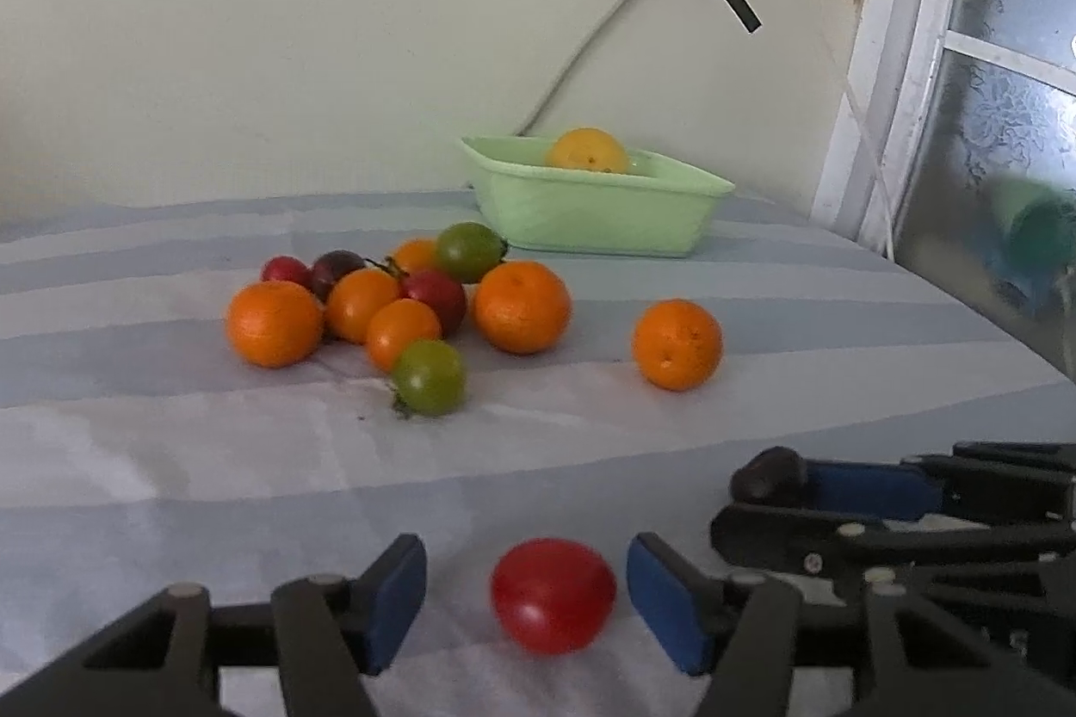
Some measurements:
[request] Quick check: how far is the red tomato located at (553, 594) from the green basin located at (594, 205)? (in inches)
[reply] 11.2 in
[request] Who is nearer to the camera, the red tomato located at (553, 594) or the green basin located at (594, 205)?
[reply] The red tomato
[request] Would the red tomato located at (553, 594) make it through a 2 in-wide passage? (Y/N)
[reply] Y
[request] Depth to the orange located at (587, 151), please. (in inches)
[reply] 18.0 in
